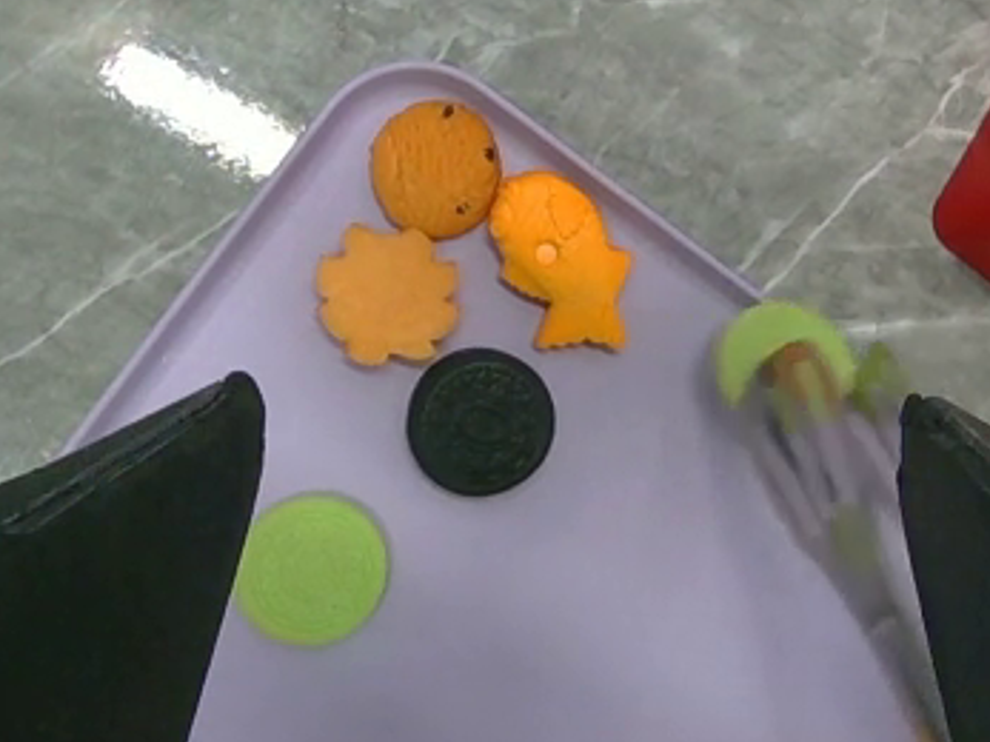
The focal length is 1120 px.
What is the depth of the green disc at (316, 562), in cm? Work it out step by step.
True size ≈ 4.5 cm
Opposite edges: (290, 642), (339, 496)
Size in the image = √((339 − 290)² + (642 − 496)²) = 154 px
Distance from the camera = focal length × true size ÷ size in the image = 1120 × 4.5 ÷ 154 = 32.7 cm
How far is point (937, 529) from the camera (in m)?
0.131
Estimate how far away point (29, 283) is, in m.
0.322
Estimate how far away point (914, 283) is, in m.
0.409
